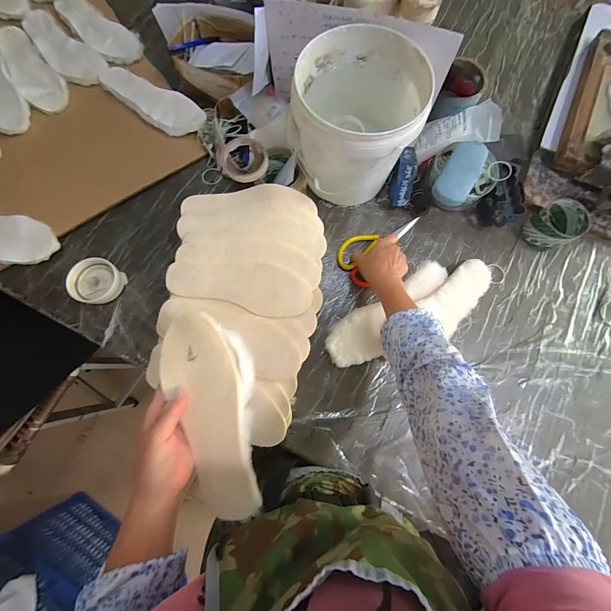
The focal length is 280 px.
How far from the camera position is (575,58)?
0.617 meters

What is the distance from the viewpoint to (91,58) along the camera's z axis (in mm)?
620

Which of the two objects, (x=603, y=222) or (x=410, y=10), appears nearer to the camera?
(x=410, y=10)

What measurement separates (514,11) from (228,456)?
3.710ft

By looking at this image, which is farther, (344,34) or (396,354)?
(344,34)

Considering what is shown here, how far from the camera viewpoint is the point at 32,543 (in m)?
0.856

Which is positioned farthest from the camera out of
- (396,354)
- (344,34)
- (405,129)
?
(344,34)

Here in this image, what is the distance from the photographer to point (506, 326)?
525mm

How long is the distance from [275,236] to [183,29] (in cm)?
48.9

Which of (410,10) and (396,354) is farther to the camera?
(410,10)

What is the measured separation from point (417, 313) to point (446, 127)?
0.410 metres

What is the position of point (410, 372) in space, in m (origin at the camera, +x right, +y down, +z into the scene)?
(0.125, 0.080, 0.328)

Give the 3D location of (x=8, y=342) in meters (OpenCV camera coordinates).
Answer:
(-0.630, 0.077, 0.586)

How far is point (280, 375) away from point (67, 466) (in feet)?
4.261

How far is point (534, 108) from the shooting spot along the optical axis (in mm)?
640

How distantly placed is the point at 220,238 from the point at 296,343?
230mm

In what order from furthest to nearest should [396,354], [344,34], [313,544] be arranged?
[344,34] → [396,354] → [313,544]

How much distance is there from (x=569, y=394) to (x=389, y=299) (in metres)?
0.393

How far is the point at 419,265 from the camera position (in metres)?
0.534

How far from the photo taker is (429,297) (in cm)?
51.0

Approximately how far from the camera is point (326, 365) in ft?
1.662

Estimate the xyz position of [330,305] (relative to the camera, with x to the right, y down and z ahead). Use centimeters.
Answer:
(4.8, 0.0, 53.5)

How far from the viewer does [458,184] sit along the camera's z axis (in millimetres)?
493
